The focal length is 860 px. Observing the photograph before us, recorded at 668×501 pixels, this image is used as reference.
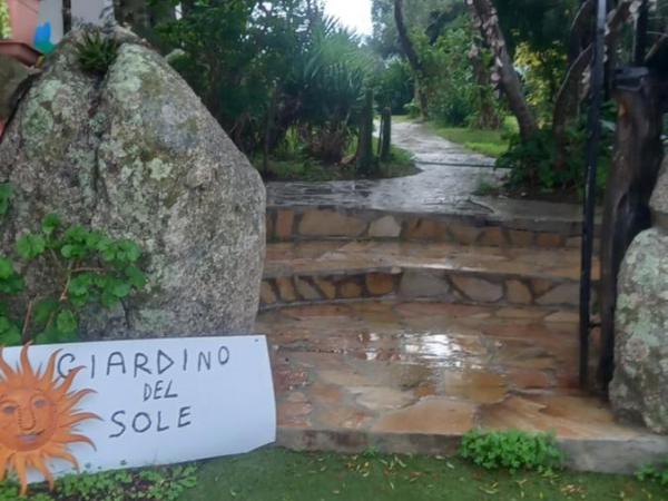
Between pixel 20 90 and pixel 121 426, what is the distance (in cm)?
134

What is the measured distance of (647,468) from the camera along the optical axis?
3.04m

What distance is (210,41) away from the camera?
24.0ft

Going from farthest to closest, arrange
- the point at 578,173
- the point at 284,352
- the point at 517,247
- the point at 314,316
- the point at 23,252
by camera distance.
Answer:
the point at 578,173 → the point at 517,247 → the point at 314,316 → the point at 284,352 → the point at 23,252

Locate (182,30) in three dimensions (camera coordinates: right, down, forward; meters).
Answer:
(-1.27, -1.83, 7.14)

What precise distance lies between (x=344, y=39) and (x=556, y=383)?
20.4 feet

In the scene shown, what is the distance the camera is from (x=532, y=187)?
766cm

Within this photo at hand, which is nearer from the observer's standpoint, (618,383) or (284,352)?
(618,383)

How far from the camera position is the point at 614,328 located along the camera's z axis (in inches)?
137

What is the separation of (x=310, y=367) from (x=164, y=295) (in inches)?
40.7

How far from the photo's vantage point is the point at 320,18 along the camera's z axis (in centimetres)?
873

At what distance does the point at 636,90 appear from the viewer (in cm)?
341

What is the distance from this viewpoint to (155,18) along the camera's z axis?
7.38m

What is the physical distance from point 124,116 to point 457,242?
3672 mm

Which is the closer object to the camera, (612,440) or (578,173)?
(612,440)

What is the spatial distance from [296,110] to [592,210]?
6.02 m

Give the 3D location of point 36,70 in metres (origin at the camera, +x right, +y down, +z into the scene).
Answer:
(-1.14, -0.69, 3.29)

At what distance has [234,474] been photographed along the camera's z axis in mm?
2957

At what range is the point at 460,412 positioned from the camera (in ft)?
11.1

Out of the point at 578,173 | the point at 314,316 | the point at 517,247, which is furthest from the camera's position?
the point at 578,173

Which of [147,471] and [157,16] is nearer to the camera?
[147,471]

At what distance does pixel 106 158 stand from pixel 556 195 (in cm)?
512

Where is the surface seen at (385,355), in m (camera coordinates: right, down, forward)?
(0.26, 0.52, 4.25)
